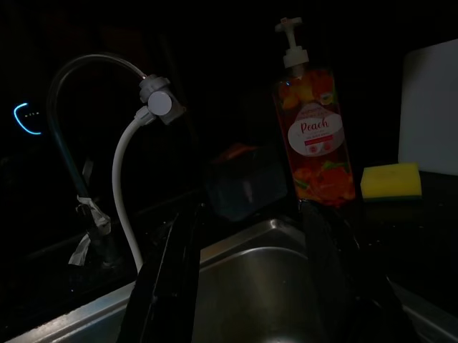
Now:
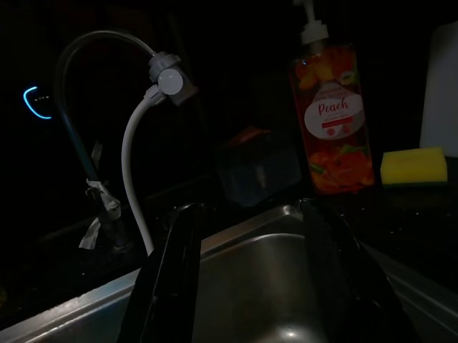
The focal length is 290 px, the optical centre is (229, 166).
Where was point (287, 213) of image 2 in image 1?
[274, 227]
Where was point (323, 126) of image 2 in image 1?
[306, 143]
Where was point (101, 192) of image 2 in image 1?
[92, 208]
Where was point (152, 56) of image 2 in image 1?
[142, 79]
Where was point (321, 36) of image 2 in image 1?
[302, 60]
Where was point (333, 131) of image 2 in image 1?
[315, 148]
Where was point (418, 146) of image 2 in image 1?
[397, 162]
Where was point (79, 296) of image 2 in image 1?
[67, 313]
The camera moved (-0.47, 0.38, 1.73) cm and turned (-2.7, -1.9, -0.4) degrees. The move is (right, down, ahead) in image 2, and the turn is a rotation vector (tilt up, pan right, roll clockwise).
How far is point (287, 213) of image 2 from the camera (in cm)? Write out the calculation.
Match in image 1: (274, 227)
Lens distortion: small
Without the rotation = (274, 227) rotated by (2.7, 1.9, 0.4) degrees = (283, 214)
Parallax in x = 283 - 287 = -4 px, too small to triangulate
Depth by eye ≈ 49.3 cm
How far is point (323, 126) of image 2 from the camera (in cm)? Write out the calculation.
Match in image 1: (306, 143)
Lens distortion: small
Without the rotation = (306, 143) rotated by (2.7, 1.9, 0.4) degrees = (317, 129)
Parallax in x = 317 - 323 = -6 px, too small to triangulate
Depth by eye ≈ 41.7 cm
